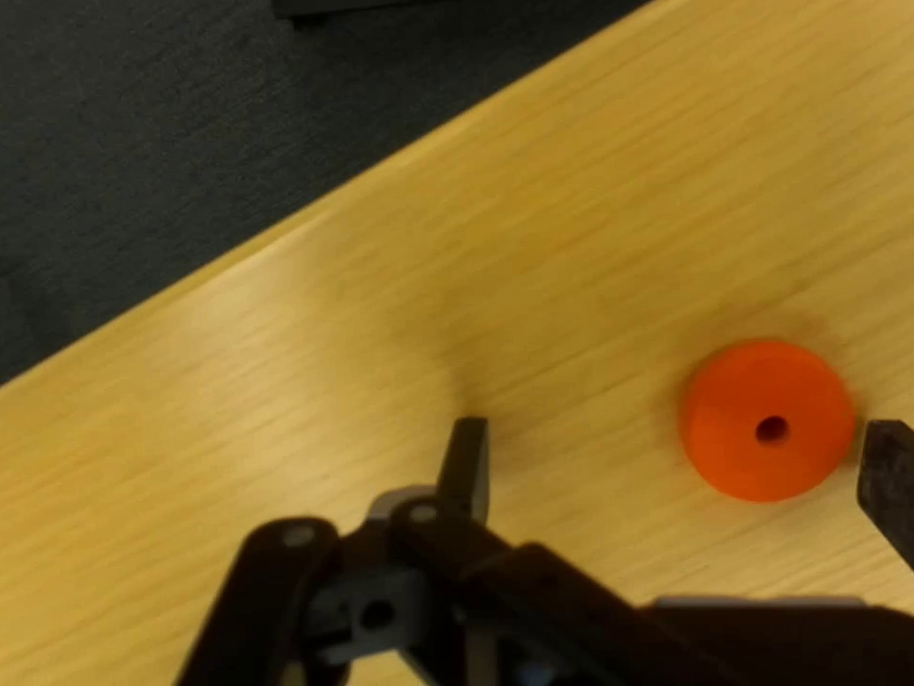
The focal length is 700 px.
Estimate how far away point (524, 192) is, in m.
0.145
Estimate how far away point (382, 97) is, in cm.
112.3
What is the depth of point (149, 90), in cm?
112.9
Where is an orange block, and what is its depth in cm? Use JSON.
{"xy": [742, 399], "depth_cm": 15.2}
